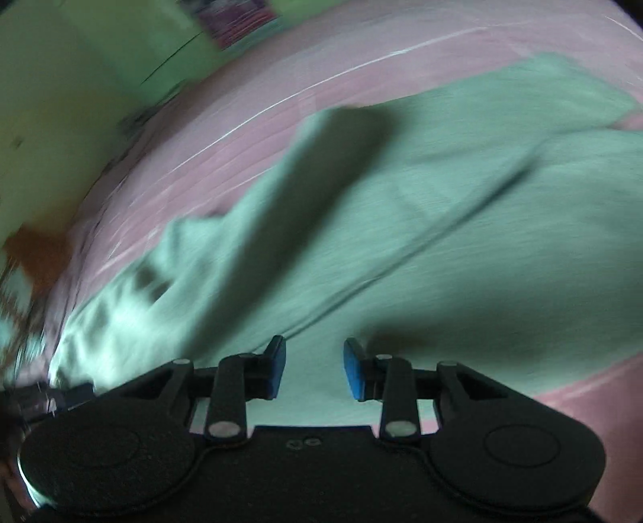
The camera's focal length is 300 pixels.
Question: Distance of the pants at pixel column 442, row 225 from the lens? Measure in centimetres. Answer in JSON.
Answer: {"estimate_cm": 17.8}

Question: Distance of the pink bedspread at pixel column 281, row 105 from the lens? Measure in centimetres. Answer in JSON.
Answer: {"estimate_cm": 43.3}

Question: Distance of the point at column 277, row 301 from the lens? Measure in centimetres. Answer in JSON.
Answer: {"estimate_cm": 21.6}

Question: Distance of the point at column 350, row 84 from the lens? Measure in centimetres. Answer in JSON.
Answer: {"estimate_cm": 36.1}

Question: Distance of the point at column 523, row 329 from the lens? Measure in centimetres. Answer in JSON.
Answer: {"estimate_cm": 12.6}

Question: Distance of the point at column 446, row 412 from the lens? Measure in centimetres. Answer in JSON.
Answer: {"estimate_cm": 7.1}

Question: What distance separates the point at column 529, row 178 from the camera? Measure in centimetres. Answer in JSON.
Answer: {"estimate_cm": 16.1}

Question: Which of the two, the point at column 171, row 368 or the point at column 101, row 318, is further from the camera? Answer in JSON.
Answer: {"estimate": "point at column 101, row 318"}

